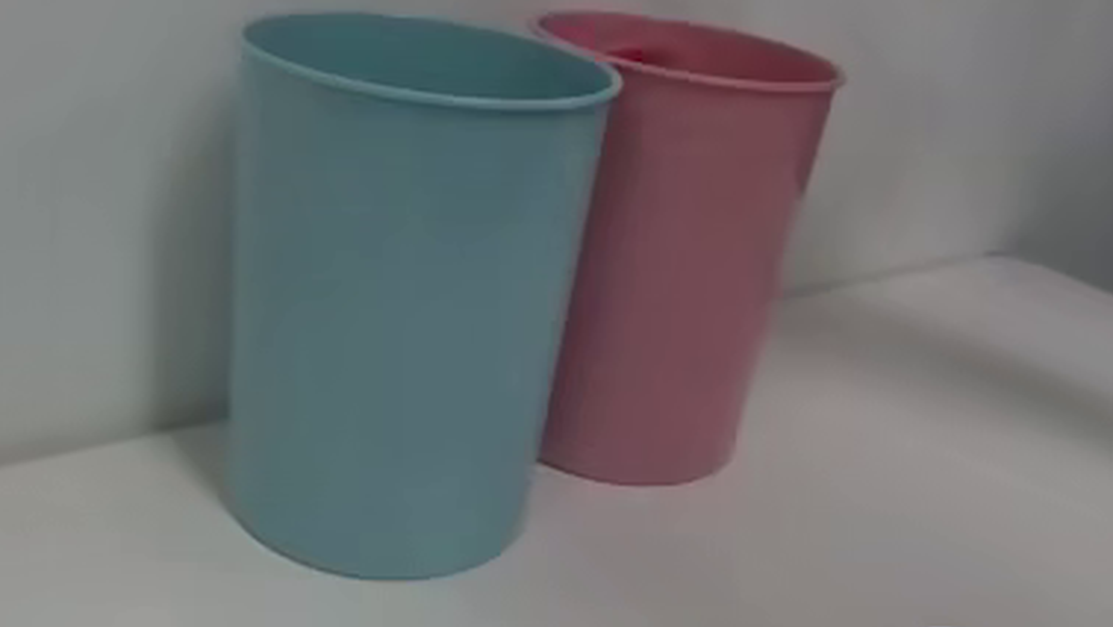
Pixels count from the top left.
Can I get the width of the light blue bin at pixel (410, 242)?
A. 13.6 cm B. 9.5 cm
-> A
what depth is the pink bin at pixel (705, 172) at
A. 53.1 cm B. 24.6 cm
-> A
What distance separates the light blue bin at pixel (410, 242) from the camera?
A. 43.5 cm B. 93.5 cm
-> A
